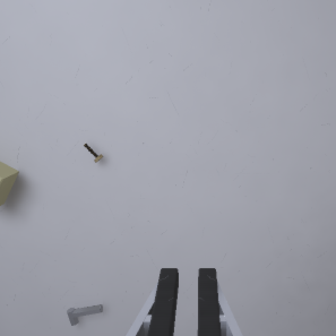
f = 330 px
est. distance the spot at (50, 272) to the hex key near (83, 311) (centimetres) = 5.8
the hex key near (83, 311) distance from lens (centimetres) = 39.0
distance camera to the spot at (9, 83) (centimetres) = 34.3
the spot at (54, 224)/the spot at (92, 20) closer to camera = spot at (92, 20)
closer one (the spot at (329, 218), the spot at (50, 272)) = spot at (329, 218)
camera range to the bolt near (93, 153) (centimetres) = 34.4
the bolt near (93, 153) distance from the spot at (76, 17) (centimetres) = 12.9
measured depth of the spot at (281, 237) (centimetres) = 35.1
